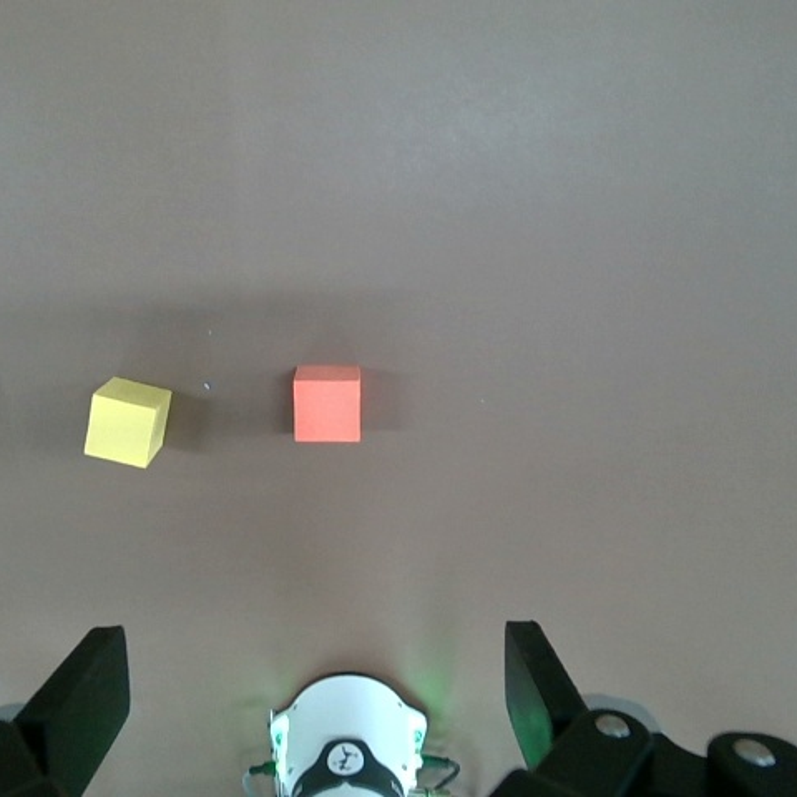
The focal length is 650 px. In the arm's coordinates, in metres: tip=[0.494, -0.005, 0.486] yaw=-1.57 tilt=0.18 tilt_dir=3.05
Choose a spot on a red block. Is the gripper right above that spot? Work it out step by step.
Red block: at (327, 391)
Spot straight below the gripper: (350, 316)
Error right in the image ≈ -0.020 m
Error up in the image ≈ -0.060 m
Image right, in the arm's axes = (cos(yaw), sin(yaw)) = (cos(-1.57), sin(-1.57)) = (0.001, -1.000)
Image up, in the arm's axes = (-sin(yaw), cos(yaw)) = (1.000, 0.001)
Move = error right × image right + error up × image up = -0.020 × (0.001, -1.000) + (-0.060) × (1.000, 0.001) = (-0.060, 0.020) m
New position = tip + move = (0.494, -0.005) + (-0.060, 0.020) = (0.434, 0.015) m
Distance to move = √((-0.060)² + 0.020²) = 0.063 m
Lined up (within 0.02 m)? 0.063 ≥ 0.02, so no
